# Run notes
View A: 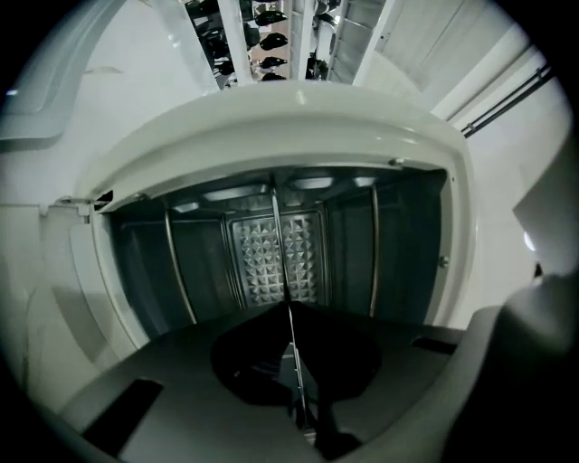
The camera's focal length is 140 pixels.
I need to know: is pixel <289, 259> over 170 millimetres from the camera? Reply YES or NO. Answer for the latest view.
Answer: YES
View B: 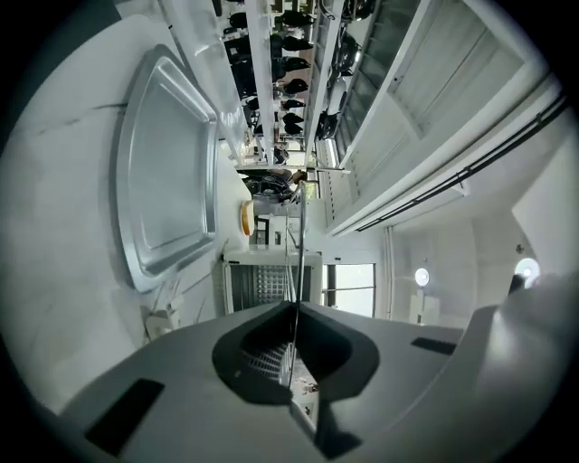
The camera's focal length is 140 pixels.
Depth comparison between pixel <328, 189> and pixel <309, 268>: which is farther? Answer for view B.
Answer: pixel <328, 189>
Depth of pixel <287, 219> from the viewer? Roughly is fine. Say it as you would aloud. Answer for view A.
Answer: two hundred ninety-eight millimetres
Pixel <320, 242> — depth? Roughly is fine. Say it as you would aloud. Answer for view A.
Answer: three hundred seven millimetres
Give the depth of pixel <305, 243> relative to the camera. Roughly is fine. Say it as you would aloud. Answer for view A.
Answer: three hundred seven millimetres
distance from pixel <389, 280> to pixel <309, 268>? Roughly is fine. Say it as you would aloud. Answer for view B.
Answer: five thousand five hundred three millimetres
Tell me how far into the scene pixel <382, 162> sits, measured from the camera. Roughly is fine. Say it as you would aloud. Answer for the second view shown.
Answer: two thousand one hundred thirty-one millimetres
